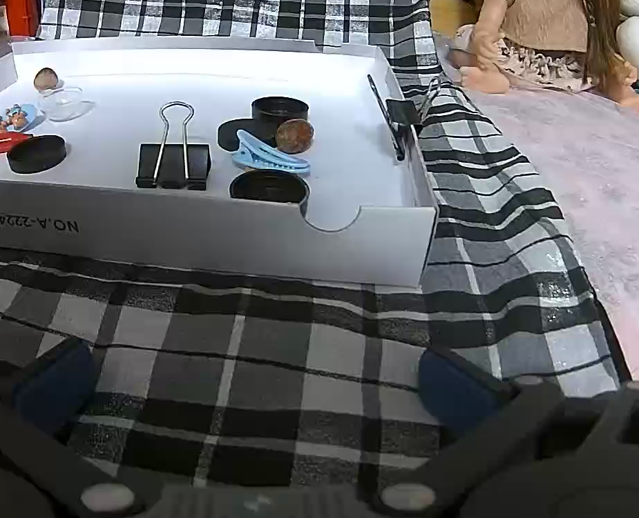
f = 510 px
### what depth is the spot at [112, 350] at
152 mm

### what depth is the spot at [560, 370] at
161 mm

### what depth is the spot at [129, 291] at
174 mm

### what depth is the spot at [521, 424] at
71 mm

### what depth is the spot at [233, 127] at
274 mm

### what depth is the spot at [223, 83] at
345 mm

